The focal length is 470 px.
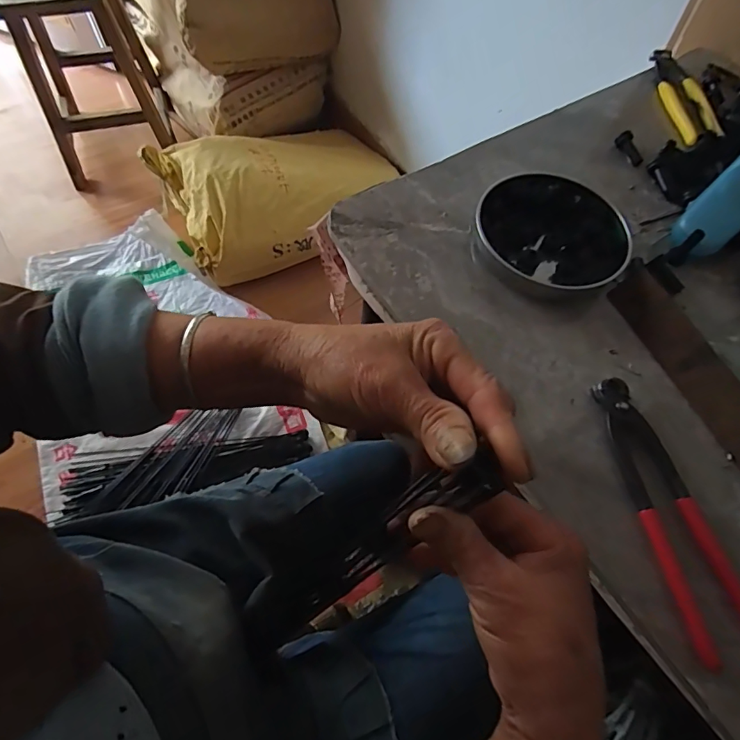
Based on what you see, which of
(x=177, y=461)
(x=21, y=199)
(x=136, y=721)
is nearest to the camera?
(x=136, y=721)

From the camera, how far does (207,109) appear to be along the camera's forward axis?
1.49 meters

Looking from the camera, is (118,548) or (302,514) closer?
(118,548)

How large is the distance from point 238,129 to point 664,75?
4.069 feet

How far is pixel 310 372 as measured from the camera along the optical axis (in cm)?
24.1

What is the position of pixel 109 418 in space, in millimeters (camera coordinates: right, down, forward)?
(-164, 30, 297)

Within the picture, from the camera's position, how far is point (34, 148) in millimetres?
1648

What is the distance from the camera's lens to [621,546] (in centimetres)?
33.3

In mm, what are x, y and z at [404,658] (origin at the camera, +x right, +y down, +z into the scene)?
(35, 286, 466)

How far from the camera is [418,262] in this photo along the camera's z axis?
441 mm

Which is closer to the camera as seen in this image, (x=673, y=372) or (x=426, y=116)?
(x=673, y=372)

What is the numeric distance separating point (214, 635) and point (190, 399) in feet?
0.68

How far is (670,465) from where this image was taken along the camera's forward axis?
354 millimetres

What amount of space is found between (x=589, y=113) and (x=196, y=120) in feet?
4.67

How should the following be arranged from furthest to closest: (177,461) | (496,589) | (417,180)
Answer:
(177,461), (417,180), (496,589)

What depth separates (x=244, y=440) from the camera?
45.57 inches

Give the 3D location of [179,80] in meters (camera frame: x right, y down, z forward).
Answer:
(-0.648, -0.985, 1.600)

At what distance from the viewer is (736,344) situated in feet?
1.41

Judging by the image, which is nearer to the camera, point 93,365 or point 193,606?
point 93,365

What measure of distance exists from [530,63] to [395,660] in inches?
64.63

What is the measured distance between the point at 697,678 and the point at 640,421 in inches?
6.73

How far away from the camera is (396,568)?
1037 millimetres

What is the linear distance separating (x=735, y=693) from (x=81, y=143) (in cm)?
201.3
